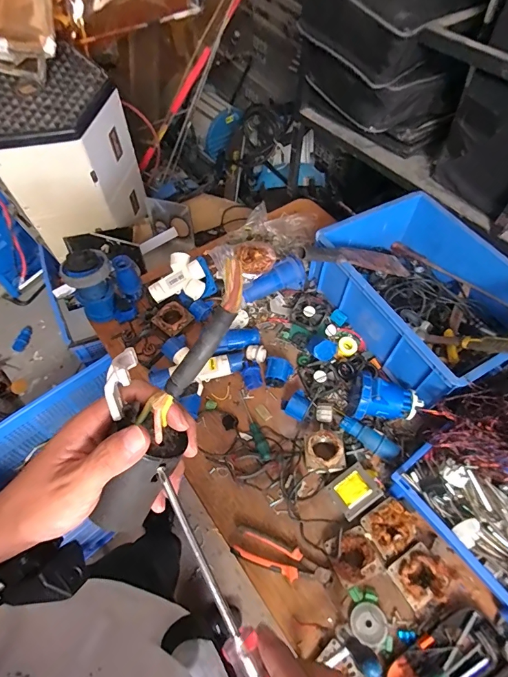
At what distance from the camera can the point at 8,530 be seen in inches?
8.98

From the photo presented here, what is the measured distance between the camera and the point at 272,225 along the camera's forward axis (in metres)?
1.181

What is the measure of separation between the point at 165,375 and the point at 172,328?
122 millimetres

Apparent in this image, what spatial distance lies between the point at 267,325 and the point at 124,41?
1.427m

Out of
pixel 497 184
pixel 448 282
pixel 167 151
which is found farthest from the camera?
pixel 167 151

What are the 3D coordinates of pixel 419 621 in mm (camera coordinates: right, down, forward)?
(296, 508, 682)

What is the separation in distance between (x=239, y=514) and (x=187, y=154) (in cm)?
207.1

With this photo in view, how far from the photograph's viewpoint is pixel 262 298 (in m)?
1.044

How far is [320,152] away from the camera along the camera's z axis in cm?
201.3

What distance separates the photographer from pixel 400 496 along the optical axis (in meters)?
0.770

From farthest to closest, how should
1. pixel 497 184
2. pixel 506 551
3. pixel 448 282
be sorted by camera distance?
1. pixel 448 282
2. pixel 497 184
3. pixel 506 551

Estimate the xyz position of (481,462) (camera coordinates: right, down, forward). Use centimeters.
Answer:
(43.9, 23.9, 73.6)

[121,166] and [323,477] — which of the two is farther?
[121,166]

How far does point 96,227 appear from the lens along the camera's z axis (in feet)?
4.799

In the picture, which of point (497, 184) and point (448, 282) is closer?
point (497, 184)

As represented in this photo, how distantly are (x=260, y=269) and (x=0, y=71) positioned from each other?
3.501 feet

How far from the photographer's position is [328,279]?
98.9cm

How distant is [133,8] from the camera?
1397mm

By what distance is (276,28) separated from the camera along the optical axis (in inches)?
77.49

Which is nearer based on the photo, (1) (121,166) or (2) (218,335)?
(2) (218,335)

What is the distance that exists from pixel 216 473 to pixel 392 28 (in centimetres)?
104.9

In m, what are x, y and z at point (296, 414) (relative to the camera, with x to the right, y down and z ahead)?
(0.096, 0.170, 0.851)

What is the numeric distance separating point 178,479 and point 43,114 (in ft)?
4.356
